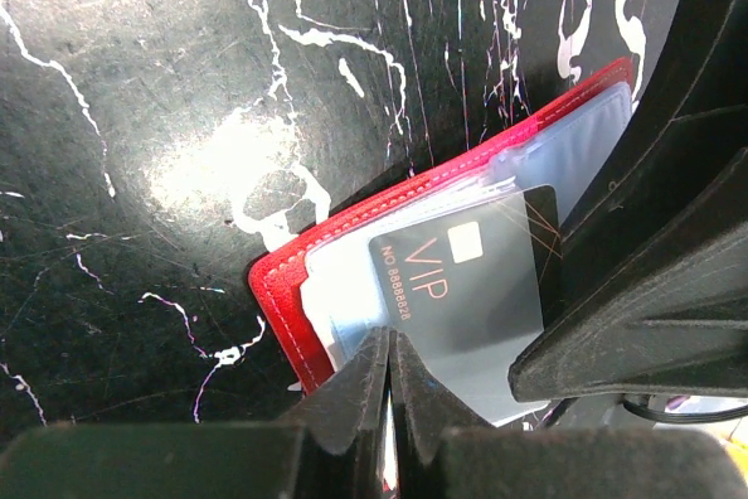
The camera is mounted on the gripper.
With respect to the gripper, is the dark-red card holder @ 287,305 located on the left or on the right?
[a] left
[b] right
a
